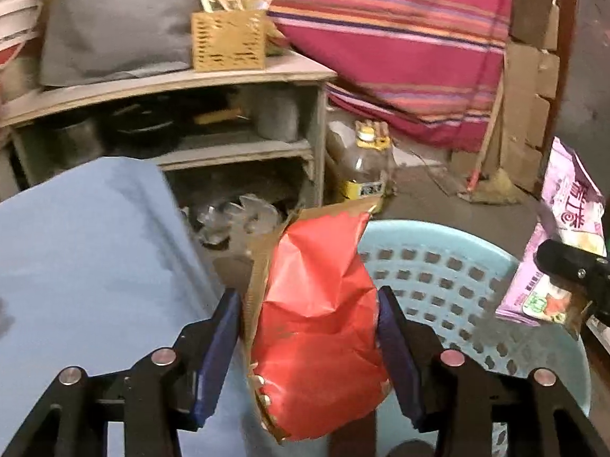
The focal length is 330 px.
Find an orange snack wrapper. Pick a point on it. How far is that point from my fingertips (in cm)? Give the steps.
Where the fingertips would meet: at (304, 300), depth ≈ 13.1 cm
Orange snack wrapper: at (319, 376), depth ≈ 10.2 cm
Forward = object depth - fingertip depth = 10.2 - 13.1 = -2.9 cm
Right of the fingertips ≈ 0.5 cm
Down from the fingertips ≈ 2.0 cm
Total distance = √(forward² + right² + down²) = √((-2.9)² + 0.5² + 2.0²) = 3.6 cm
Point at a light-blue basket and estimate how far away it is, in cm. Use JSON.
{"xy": [448, 278], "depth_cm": 29.4}
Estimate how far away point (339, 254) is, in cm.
10.9
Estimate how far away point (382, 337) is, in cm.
10.0
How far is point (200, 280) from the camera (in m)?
0.290
